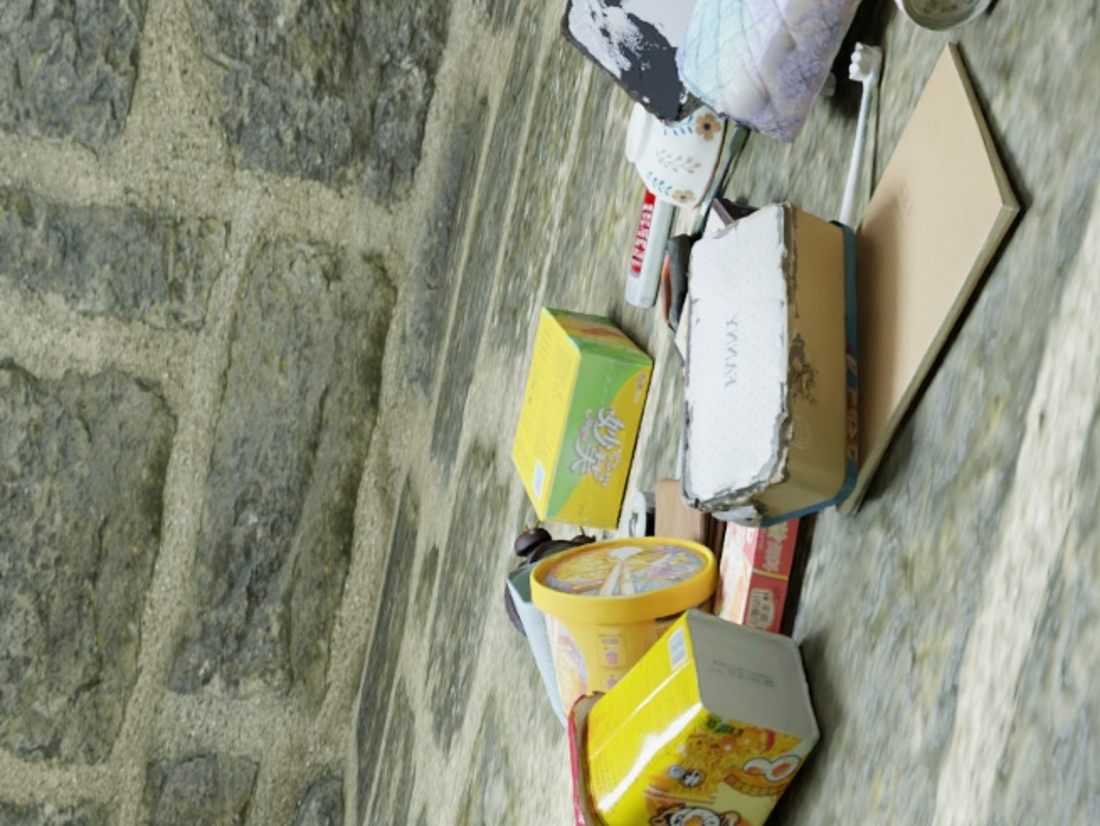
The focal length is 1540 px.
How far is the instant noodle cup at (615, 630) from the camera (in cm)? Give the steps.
Opposite edges: (530, 582), (716, 582)
Actual size across the line of sight ~ 11.9 cm
Size in the image = 716 - 530 = 186 px
Depth = focal length * actual size / size in the image = 1540 * 11.9 / 186 = 98.5 cm
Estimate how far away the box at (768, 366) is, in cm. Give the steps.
Opposite edges: (770, 204), (768, 525)
Actual size across the line of sight ~ 17.7 cm
Size in the image = sqrt((770 - 768)**2 + (525 - 204)**2) = 321 px
Depth = focal length * actual size / size in the image = 1540 * 17.7 / 321 = 84.9 cm
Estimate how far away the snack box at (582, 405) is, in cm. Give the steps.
Opposite edges: (601, 317), (556, 524)
Actual size across the line of sight ~ 19.2 cm
Size in the image = sqrt((601 - 556)**2 + (524 - 317)**2) = 212 px
Depth = focal length * actual size / size in the image = 1540 * 19.2 / 212 = 139.5 cm
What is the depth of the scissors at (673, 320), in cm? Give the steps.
Opposite edges: (739, 205), (671, 475)
Actual size across the line of sight ~ 20.7 cm
Size in the image = sqrt((739 - 671)**2 + (475 - 205)**2) = 278 px
Depth = focal length * actual size / size in the image = 1540 * 20.7 / 278 = 114.7 cm
